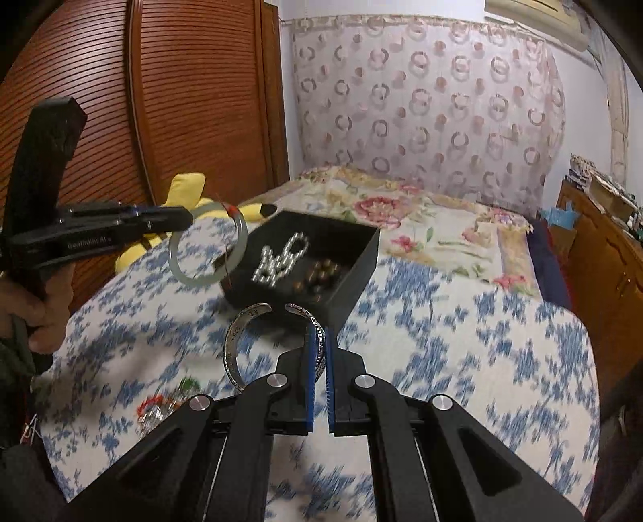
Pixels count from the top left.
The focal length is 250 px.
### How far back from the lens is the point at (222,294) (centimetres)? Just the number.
27.6

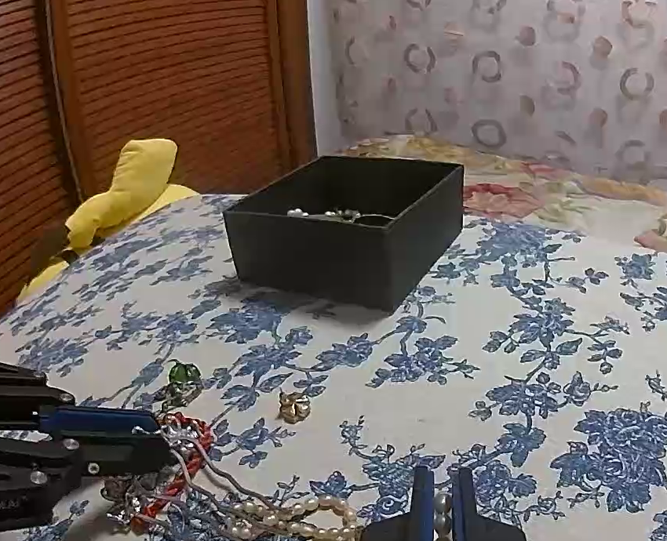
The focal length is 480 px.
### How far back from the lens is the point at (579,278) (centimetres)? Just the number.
29.9

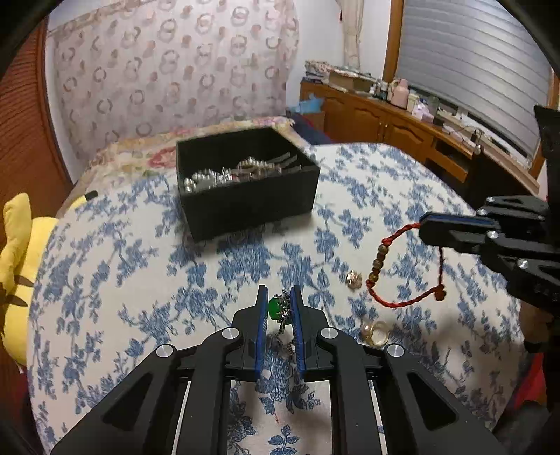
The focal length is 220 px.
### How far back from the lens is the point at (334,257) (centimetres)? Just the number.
19.4

